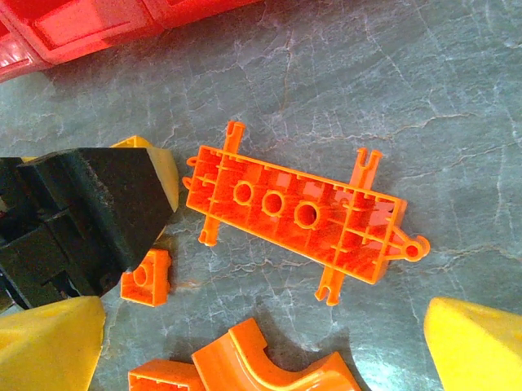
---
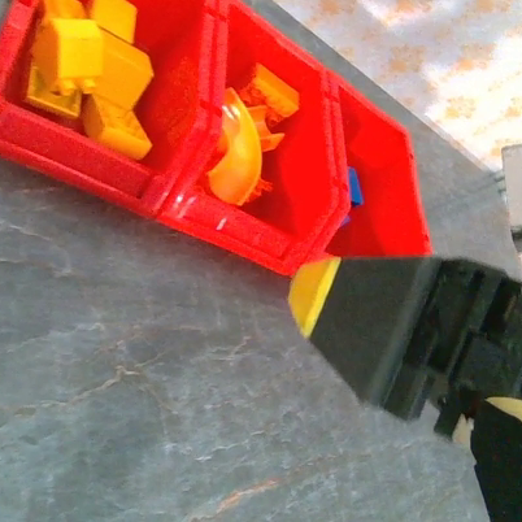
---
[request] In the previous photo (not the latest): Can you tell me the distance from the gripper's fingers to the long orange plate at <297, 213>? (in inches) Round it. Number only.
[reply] 2
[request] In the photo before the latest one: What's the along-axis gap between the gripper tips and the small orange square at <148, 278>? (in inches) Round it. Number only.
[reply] 3
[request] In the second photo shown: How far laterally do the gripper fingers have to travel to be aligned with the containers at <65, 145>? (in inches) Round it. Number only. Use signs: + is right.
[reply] -3
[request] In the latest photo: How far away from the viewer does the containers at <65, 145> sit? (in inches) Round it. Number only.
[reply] 11
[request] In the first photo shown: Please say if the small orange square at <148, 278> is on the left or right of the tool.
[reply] left
